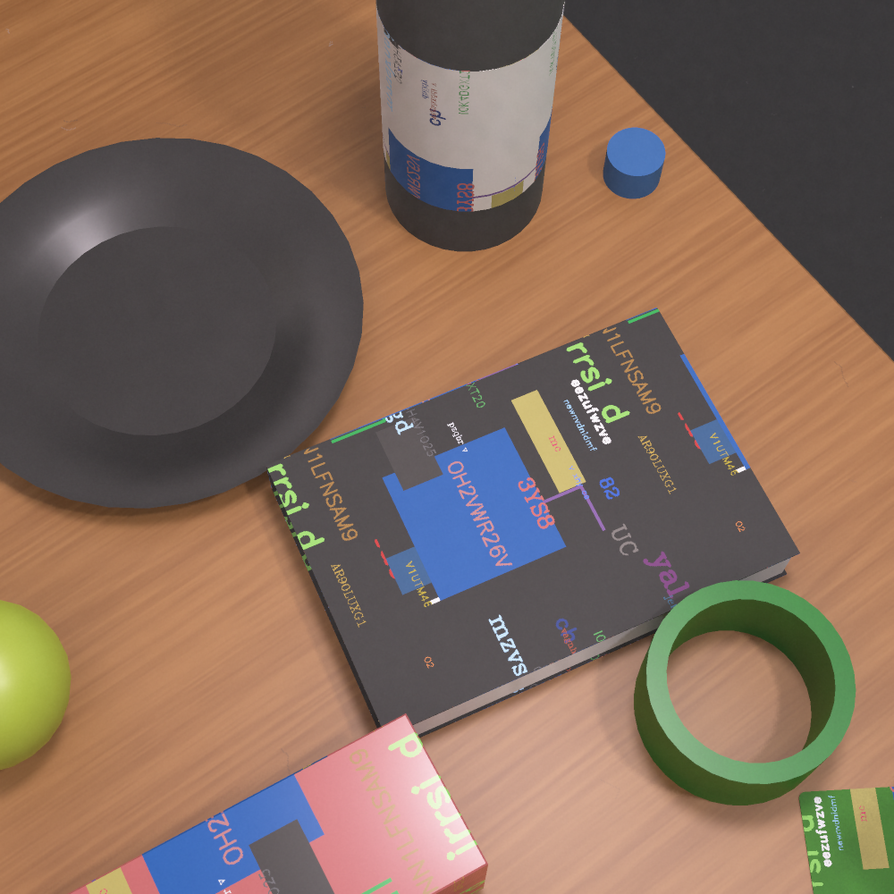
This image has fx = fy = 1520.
From this vantage point, how far off is the point at (x=449, y=90) (cm)?
Answer: 70.7 cm
Please tell me the depth of the book at (x=526, y=522) as seen from the camera. Give it in cm.
Answer: 73.5 cm
Which one is less deep in the scene, the point at (x=637, y=396) or the point at (x=747, y=47)?
Answer: The point at (x=637, y=396)
